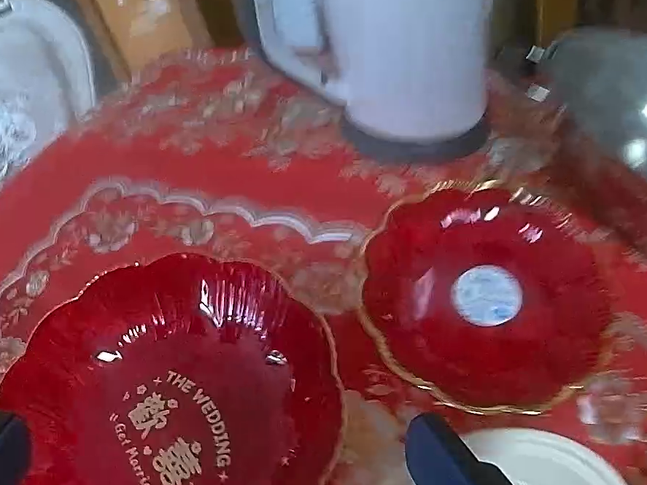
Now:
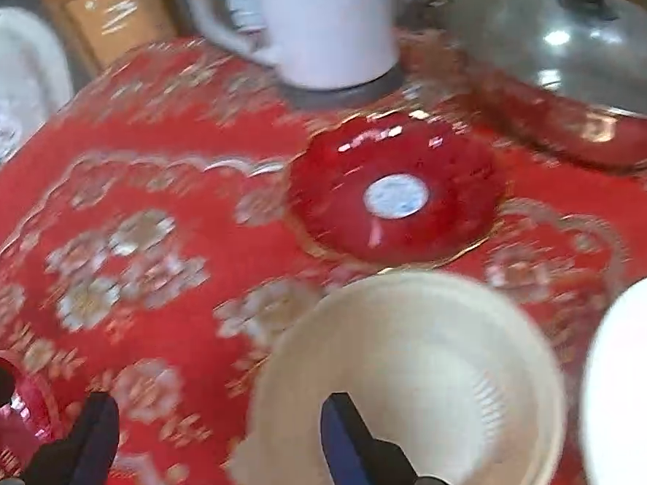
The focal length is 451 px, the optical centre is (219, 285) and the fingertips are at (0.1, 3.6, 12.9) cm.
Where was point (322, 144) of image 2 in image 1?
[406, 219]
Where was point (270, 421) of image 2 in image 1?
out of view
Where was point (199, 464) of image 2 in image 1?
out of view
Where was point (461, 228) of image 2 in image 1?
[559, 350]
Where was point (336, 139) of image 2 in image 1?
[423, 214]
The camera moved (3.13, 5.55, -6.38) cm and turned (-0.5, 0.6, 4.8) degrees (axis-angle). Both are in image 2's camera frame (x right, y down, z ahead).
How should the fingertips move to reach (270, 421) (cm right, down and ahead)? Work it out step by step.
Same point in image 1: out of view, so can't triangulate
Estimated depth ≈ 20.0 cm
Right of the camera ≈ 2.3 cm
Down from the camera ≈ 6.2 cm
From the fingertips = (right, down, depth) − fingertips = (2.3, 6.2, 20.0) − (0.1, 3.6, 12.9) = (2.2, 2.6, 7.1) cm
Between the fingers? no
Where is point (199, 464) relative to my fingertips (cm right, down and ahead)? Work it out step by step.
Same point in image 1: out of view, so can't triangulate
Estimated depth ≈ 24.4 cm
Right of the camera ≈ -1.2 cm
Down from the camera ≈ 10.2 cm
From the fingertips = (right, down, depth) − fingertips = (-1.2, 10.2, 24.4) − (0.1, 3.6, 12.9) = (-1.3, 6.6, 11.5) cm
Between the fingers? no
